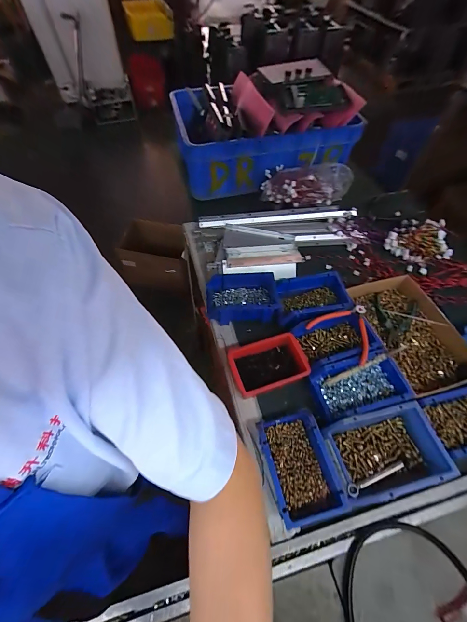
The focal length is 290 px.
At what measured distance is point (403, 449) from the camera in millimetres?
513

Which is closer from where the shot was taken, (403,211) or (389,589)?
(389,589)

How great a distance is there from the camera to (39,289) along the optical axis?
5.17 inches

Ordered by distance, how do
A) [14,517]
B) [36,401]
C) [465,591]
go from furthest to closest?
[465,591] > [14,517] > [36,401]

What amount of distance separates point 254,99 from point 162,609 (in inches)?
52.00

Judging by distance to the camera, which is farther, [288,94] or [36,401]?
[288,94]

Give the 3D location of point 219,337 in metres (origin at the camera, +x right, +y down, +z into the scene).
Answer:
(-0.031, 0.060, 0.655)

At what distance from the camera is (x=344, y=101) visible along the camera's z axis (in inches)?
34.94

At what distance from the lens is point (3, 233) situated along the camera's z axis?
12.8 cm

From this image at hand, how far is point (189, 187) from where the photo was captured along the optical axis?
3.406 feet

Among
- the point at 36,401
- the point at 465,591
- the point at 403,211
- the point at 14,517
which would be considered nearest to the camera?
the point at 36,401

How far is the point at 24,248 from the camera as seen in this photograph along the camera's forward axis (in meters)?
0.131

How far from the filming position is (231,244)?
2.308 feet

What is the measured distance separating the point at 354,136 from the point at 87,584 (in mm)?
1221

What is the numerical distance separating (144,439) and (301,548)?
0.454 metres

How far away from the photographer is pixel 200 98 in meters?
1.081

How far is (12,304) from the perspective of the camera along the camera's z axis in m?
0.128

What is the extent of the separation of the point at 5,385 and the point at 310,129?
1.039 meters

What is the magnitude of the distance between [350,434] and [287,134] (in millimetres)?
874

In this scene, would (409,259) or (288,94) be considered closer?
(409,259)

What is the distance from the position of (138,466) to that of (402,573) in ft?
1.718

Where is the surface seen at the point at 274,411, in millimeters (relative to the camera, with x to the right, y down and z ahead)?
(82, 202, 577)

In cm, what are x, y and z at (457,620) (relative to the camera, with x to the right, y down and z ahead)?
(32.7, 45.3, 41.9)
